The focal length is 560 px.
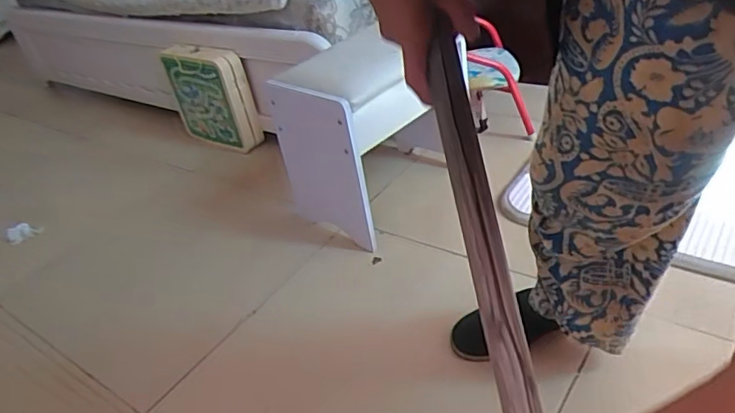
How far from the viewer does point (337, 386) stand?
1058 millimetres

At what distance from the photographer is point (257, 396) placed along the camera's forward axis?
1000mm

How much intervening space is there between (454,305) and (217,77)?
905mm

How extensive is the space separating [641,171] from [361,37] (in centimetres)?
106.9

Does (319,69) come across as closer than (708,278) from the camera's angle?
No

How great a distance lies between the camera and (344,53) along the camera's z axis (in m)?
1.43

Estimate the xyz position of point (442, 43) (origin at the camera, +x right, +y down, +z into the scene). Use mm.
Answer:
(58, -126, 435)

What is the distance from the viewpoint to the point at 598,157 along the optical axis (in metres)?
0.55

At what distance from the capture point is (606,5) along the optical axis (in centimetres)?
45.6

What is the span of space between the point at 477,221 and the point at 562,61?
0.768 ft

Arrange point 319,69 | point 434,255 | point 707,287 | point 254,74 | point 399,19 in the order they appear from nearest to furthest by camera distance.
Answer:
point 399,19 → point 707,287 → point 434,255 → point 319,69 → point 254,74

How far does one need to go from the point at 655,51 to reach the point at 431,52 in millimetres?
164

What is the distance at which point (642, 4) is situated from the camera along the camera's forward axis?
410 millimetres

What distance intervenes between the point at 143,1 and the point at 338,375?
1311 millimetres

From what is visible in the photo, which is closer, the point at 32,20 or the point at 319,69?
the point at 319,69

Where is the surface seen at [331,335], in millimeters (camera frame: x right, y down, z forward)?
(-72, 255, 1115)

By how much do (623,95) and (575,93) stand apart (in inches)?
2.78

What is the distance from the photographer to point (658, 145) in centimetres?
47.5

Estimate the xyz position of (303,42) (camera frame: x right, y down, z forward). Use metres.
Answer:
(-0.162, -0.419, 1.443)

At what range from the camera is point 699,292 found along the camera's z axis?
1.03 metres

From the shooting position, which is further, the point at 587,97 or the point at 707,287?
the point at 707,287

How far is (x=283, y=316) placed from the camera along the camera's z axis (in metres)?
1.12

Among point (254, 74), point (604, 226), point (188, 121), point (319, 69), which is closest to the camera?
point (604, 226)
